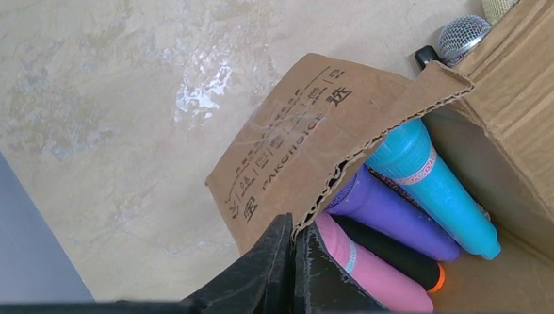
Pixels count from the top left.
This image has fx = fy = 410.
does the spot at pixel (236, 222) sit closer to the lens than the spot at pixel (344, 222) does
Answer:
yes
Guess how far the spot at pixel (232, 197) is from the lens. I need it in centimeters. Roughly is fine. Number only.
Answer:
23
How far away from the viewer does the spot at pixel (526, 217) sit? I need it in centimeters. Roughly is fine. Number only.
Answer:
27
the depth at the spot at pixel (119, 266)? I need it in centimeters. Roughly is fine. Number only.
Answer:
47
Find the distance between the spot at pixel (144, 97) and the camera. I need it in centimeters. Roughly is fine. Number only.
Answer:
43
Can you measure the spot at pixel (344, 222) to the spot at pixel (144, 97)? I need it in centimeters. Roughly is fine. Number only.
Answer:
25
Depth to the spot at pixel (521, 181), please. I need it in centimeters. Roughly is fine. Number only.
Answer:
23
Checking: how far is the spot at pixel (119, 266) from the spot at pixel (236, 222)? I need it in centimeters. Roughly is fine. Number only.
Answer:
30
